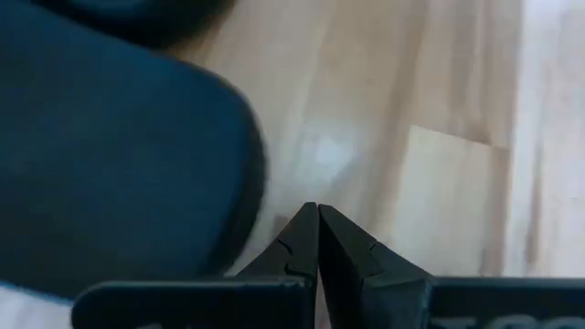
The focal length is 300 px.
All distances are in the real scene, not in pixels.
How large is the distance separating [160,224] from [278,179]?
0.147 feet

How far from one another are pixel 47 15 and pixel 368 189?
132mm

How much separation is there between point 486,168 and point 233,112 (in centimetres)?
10.2

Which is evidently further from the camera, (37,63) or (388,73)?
(388,73)

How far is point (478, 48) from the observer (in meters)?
0.133

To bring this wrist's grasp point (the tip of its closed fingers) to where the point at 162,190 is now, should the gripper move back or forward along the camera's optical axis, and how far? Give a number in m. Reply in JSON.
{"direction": "back", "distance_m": 0.020}

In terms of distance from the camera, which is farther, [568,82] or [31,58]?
[568,82]

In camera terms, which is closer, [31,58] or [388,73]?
[31,58]

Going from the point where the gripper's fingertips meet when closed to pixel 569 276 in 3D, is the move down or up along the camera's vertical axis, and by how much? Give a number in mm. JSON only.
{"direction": "down", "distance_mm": 22}

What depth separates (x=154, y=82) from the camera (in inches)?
3.94

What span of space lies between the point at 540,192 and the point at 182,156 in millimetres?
137

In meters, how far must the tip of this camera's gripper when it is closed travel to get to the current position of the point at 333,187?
0.013

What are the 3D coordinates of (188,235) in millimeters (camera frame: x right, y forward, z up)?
(-31, 85, -20)

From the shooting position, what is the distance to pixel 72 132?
94 millimetres

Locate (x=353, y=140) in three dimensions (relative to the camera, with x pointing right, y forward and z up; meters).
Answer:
(0.024, 0.120, 0.011)

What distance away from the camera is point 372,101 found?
0.408 feet

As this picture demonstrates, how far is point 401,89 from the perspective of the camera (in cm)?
12.6

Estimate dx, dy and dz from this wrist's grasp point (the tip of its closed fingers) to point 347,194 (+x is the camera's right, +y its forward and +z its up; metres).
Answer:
(0.010, 0.005, 0.009)

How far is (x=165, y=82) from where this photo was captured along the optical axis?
100mm

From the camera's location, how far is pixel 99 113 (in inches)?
3.78

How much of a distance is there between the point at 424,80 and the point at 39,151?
14.4 cm

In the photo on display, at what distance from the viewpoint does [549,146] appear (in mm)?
122

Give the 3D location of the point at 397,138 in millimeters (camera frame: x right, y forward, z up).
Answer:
(42, 121, 12)

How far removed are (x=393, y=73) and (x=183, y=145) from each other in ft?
0.301

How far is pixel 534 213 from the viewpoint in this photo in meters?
0.115
